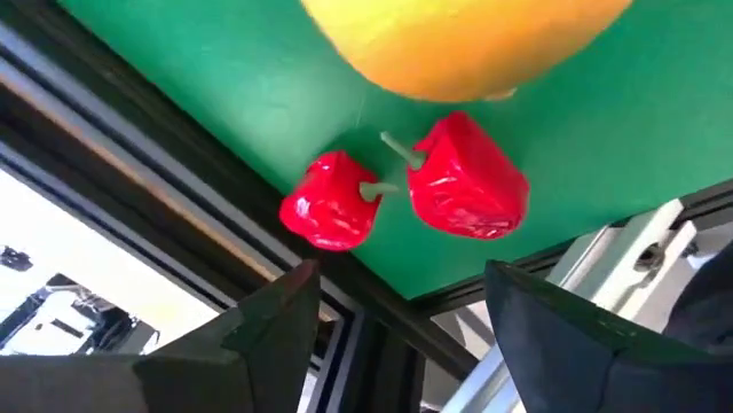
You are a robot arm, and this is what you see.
### To point the jaws dead-on at the yellow-orange fruit seen at (x=458, y=47), how much should they move horizontally and vertically in the tool frame (m)?
0.002 m to the right / 0.059 m up

### Range to the yellow-orange fruit seen at (x=458, y=47) (m)?
around 0.049 m

